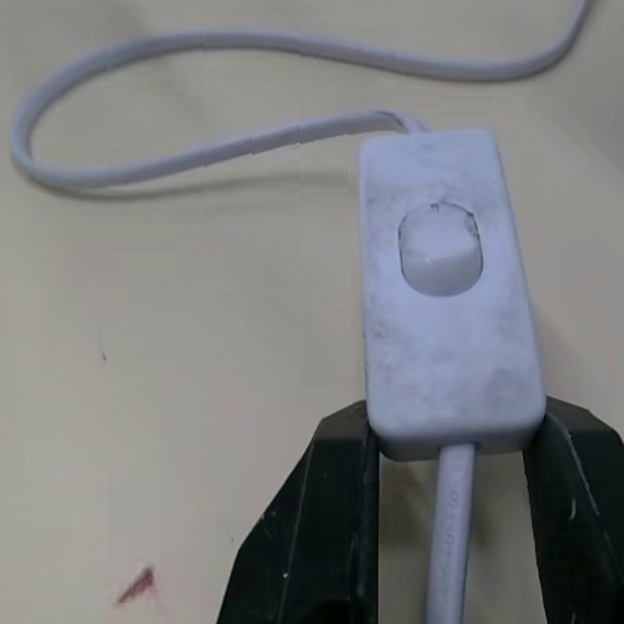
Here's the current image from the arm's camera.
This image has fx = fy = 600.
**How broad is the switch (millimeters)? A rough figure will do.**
24 mm

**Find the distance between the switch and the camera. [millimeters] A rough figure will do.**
88 mm

